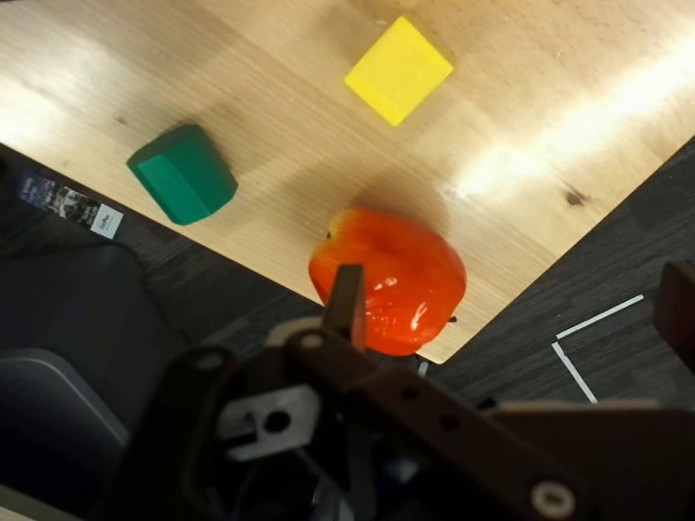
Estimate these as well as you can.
Question: If the image were spun half a turn in its own plane, would the grey-faced green block near (179,167) lie to the right or left of the yellow block near (401,69)?
Answer: Right.

Question: Suppose the picture is mirrored top-to-bottom. Is the grey-faced green block near (179,167) then to the left or right of the yellow block near (401,69)?
Answer: Left.

Question: Cropping slivers off the image's lower edge, which object is lost sooner, the grey-faced green block near (179,167) or the yellow block near (401,69)?
Answer: The grey-faced green block.

